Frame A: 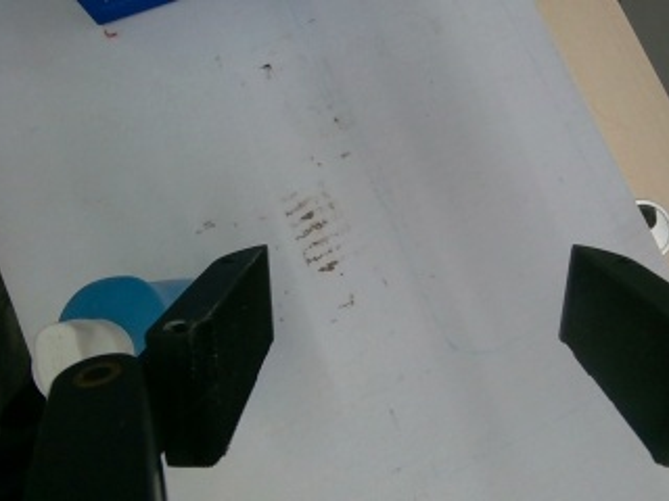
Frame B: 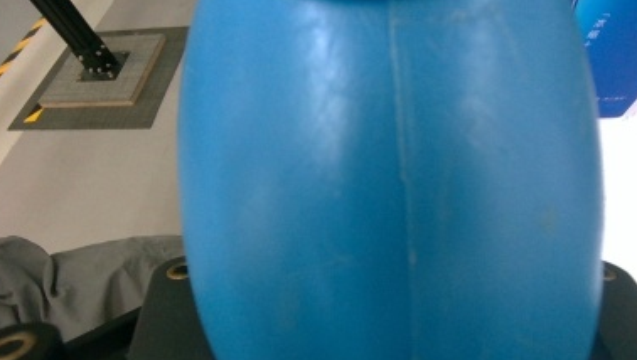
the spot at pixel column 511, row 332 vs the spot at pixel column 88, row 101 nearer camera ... spot at pixel column 511, row 332
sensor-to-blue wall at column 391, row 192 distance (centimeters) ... 5.2
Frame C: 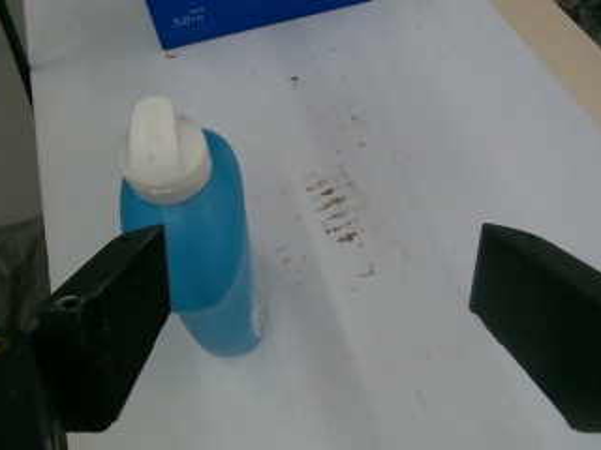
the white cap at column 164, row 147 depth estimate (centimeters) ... 13.7
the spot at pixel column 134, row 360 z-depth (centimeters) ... 7.7
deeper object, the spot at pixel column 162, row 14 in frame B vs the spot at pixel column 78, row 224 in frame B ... spot at pixel column 162, row 14 in frame B
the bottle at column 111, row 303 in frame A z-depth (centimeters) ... 20.9
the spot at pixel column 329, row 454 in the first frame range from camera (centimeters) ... 35.2
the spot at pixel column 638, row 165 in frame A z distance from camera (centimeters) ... 39.2
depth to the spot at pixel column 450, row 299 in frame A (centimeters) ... 36.3
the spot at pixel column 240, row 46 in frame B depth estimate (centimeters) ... 5.5
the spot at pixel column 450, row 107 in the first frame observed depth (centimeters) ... 38.4
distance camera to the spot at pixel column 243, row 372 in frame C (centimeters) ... 28.8
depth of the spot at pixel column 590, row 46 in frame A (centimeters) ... 40.5
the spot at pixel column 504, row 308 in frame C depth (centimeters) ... 9.0
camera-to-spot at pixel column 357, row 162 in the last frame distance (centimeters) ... 36.6
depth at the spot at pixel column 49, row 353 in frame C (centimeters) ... 6.4
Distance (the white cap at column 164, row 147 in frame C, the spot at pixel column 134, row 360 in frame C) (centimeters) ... 8.1
